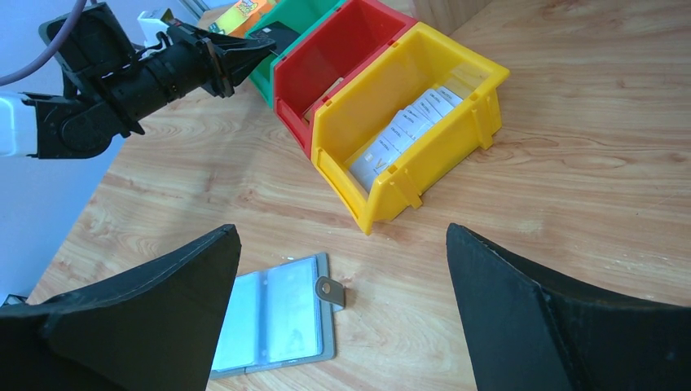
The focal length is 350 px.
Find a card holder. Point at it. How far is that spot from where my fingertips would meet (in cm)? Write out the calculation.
Where the fingertips would meet: pixel (327, 236), depth ≈ 14.9 cm
Card holder: pixel (273, 318), depth ≈ 35.7 cm
Forward = object depth − fingertip depth = 35.7 − 14.9 = 20.8 cm
Right of the fingertips ≈ -6.4 cm
Down from the fingertips ≈ 10.9 cm
Distance = √(forward² + right² + down²) = √(20.8² + (-6.4)² + 10.9²) = 24.3 cm
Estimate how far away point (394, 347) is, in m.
0.30
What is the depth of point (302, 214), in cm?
41.2
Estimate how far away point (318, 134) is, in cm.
36.7
